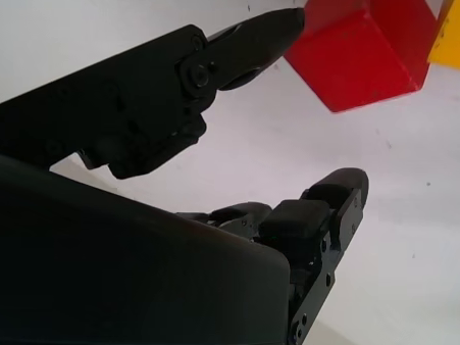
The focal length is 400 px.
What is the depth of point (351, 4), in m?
0.160
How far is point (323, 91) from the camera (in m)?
0.193
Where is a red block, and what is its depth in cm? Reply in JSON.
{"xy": [362, 48], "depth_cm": 16.2}
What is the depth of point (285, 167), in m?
0.362
